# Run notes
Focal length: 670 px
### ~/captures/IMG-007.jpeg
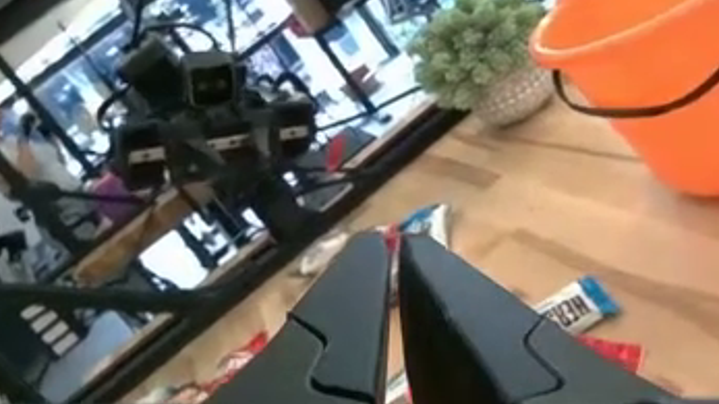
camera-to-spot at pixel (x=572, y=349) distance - 0.071 m
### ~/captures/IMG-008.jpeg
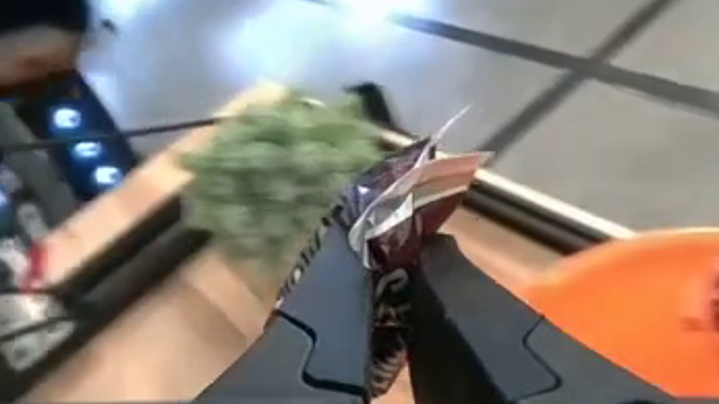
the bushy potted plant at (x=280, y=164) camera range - 0.441 m
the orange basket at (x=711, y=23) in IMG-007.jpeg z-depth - 0.316 m
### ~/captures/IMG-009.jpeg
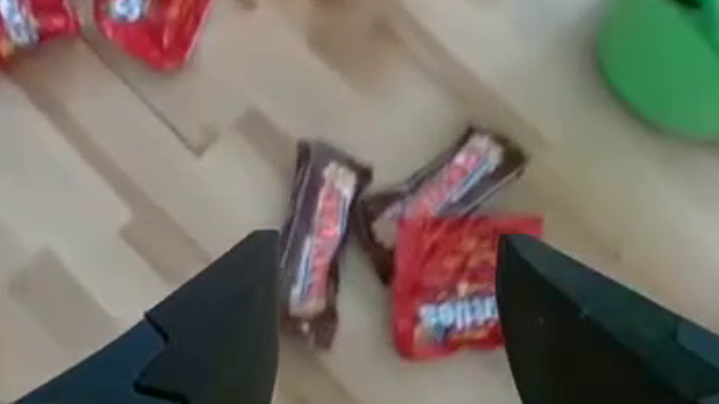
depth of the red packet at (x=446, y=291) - 0.345 m
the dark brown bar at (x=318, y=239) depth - 0.336 m
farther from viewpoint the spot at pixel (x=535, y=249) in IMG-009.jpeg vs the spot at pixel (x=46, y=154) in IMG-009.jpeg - the spot at pixel (x=46, y=154) in IMG-009.jpeg
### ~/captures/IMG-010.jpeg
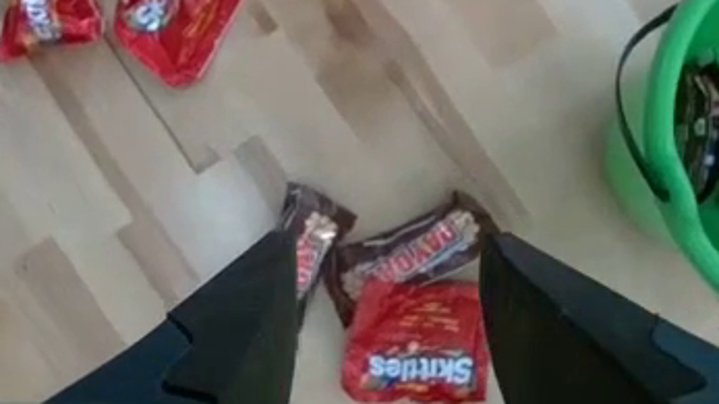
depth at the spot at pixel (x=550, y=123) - 0.389 m
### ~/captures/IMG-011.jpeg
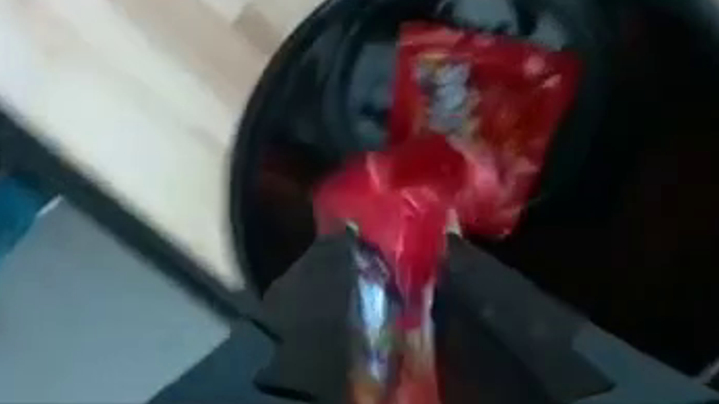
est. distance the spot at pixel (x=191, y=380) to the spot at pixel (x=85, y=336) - 1.506 m
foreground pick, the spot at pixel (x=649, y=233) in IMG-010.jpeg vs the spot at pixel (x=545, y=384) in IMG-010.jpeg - the spot at pixel (x=545, y=384) in IMG-010.jpeg
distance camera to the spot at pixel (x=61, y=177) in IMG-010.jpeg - 0.385 m
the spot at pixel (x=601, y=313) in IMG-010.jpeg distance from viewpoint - 0.079 m
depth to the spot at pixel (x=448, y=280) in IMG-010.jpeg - 0.381 m
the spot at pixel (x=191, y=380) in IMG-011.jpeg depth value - 0.062 m
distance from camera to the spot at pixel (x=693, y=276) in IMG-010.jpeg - 0.392 m
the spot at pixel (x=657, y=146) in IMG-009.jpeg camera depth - 0.382 m
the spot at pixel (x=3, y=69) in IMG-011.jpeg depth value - 0.289 m
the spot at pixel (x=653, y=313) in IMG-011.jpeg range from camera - 0.208 m
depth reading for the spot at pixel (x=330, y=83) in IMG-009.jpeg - 0.376 m
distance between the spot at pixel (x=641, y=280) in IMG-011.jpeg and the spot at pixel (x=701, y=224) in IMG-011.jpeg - 0.028 m
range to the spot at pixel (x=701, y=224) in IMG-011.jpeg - 0.197 m
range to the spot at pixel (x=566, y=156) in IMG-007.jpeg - 0.576 m
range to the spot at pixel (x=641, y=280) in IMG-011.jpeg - 0.216 m
